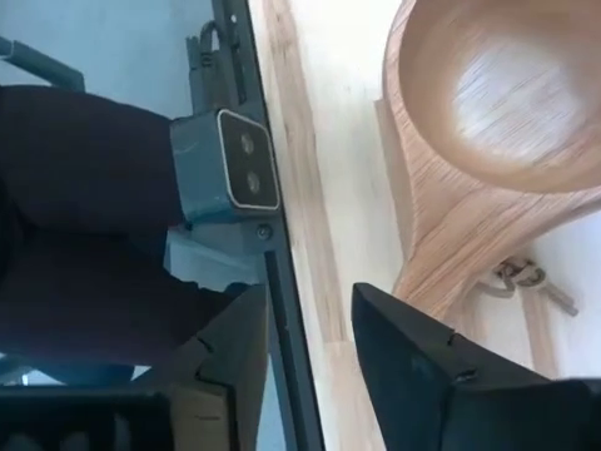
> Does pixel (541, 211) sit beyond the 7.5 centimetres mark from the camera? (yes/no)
Yes
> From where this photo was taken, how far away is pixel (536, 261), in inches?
6.9
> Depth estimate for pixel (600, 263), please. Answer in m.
0.167
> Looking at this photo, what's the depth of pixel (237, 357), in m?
0.068
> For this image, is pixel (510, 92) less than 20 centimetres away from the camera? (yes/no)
Yes
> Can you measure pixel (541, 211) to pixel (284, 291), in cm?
12.8
